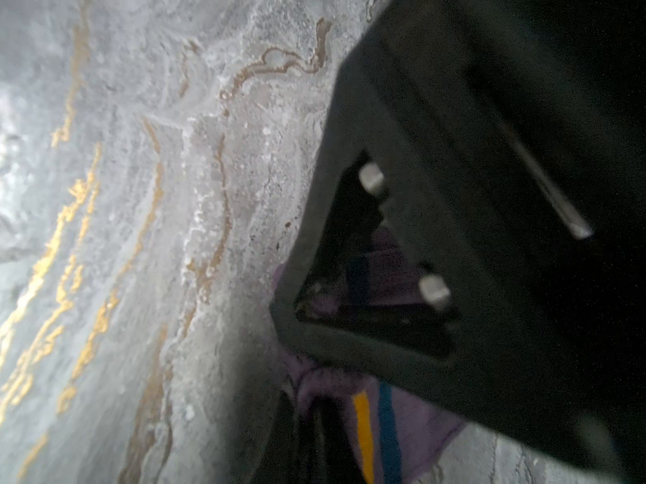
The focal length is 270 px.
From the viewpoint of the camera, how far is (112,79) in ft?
0.27

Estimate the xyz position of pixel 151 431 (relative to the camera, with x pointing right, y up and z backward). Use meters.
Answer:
(-0.051, -0.053, -0.078)

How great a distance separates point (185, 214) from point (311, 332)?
0.182 ft

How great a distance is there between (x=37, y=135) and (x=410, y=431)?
0.562ft

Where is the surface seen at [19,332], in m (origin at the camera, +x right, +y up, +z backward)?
(-0.078, -0.022, -0.065)

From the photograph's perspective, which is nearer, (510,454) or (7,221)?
(7,221)

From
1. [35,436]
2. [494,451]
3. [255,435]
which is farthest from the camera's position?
[494,451]

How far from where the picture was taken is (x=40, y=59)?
7.2 centimetres

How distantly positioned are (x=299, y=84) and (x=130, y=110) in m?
0.07

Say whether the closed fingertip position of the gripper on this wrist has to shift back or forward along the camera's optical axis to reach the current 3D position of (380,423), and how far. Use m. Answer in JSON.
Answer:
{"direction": "forward", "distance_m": 0.022}

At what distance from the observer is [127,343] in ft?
0.25

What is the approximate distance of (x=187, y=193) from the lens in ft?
0.30

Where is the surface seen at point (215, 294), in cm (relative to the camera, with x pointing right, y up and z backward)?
(-3.8, -1.7, -9.2)

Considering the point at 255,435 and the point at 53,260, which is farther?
the point at 255,435

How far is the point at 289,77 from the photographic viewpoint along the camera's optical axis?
118mm

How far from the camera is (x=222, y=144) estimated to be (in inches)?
3.87

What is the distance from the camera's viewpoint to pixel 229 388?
92mm

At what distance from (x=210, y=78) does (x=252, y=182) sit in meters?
0.04

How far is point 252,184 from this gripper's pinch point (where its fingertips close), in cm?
7.3

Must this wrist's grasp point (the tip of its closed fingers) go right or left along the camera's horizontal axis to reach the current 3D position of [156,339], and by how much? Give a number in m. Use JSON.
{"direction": "left", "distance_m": 0.044}

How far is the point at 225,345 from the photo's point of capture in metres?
0.09

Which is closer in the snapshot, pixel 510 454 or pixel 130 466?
pixel 130 466

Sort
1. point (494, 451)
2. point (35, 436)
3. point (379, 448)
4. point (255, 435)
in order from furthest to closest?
point (494, 451) > point (379, 448) > point (255, 435) > point (35, 436)

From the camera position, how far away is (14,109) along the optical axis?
68 millimetres

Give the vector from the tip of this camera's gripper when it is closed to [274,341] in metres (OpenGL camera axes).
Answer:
(-0.011, 0.013, -0.007)

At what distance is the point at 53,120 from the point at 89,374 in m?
0.07
